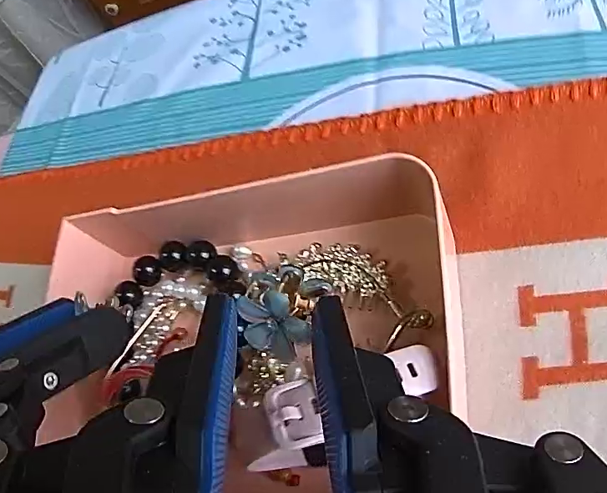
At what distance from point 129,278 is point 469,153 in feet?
0.595

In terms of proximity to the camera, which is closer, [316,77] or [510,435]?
[510,435]

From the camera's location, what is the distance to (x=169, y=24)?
0.360 meters

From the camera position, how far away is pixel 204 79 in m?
0.312

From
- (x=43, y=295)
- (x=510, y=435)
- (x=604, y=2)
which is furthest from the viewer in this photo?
(x=43, y=295)

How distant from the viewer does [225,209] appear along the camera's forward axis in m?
0.216

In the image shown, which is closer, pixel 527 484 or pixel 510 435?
pixel 527 484

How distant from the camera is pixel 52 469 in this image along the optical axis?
0.220 feet

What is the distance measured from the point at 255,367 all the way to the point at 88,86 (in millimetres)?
293

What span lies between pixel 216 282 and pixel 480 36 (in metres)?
0.182

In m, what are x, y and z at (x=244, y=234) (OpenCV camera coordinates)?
(-0.027, -0.005, 0.235)

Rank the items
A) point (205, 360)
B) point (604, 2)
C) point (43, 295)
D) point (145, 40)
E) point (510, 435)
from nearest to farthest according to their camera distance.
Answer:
point (205, 360) < point (510, 435) < point (604, 2) < point (43, 295) < point (145, 40)

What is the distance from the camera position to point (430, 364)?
149 mm

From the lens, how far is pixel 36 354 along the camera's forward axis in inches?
5.32

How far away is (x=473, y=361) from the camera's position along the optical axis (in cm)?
18.3

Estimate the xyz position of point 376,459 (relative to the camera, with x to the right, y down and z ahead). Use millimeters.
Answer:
(11, 33, 73)

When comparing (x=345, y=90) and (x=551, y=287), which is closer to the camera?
(x=551, y=287)

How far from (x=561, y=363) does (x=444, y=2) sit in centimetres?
20.3

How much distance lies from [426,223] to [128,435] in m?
0.161

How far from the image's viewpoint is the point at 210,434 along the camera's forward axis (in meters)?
0.073

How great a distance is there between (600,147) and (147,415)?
8.00 inches

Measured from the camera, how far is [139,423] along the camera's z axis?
7.3 cm

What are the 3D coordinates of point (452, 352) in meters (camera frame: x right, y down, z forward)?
(0.044, 0.032, 0.146)
